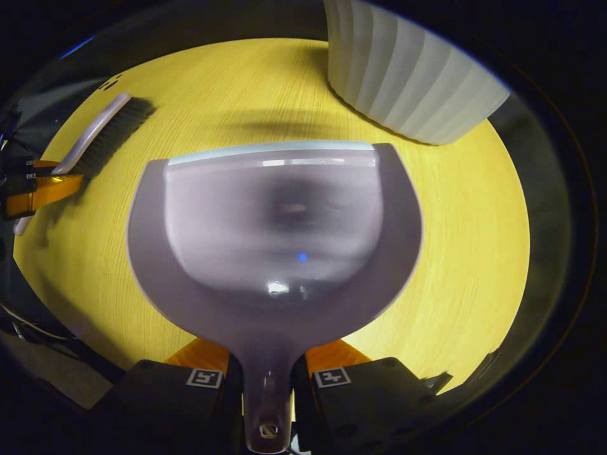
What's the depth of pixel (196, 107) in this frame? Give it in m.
0.175 m
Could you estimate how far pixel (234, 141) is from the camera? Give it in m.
0.167 m
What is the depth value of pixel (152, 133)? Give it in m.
0.162 m
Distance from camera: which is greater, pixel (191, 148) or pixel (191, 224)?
Pixel (191, 148)
